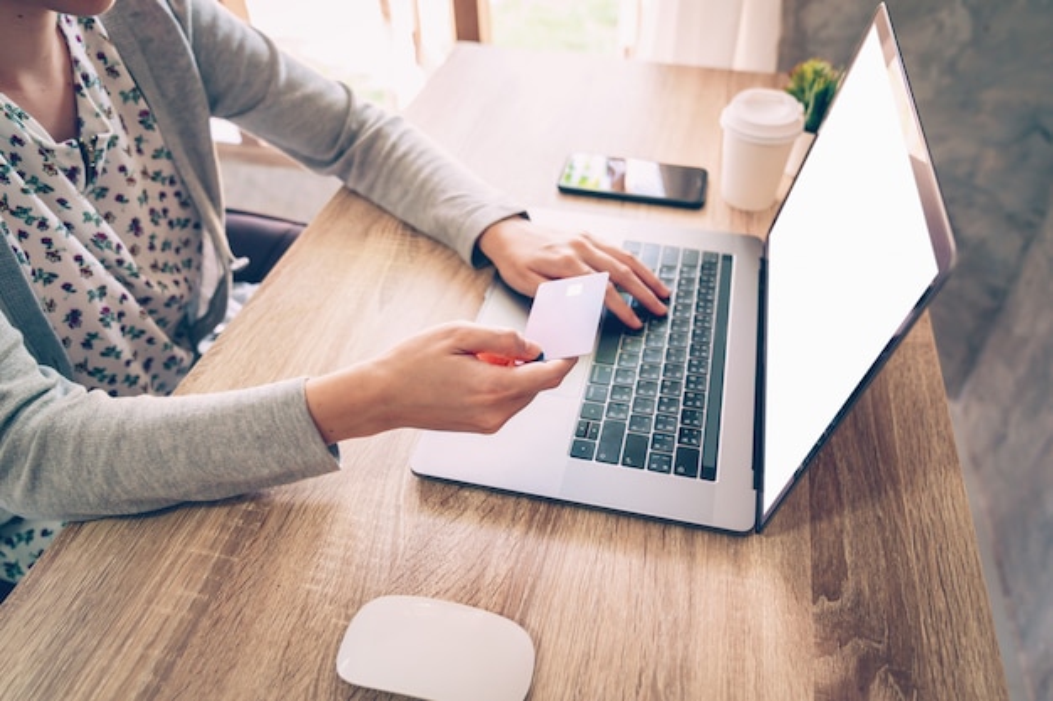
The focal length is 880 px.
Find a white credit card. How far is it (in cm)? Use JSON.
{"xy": [567, 315], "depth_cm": 69.5}
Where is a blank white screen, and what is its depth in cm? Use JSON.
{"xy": [840, 264], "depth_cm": 59.1}
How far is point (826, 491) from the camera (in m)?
0.648
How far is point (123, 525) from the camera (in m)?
0.629
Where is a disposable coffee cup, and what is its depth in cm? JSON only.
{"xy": [757, 145], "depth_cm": 82.8}
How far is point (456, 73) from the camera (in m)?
1.062
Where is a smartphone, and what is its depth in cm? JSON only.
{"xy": [634, 180], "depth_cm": 90.3}
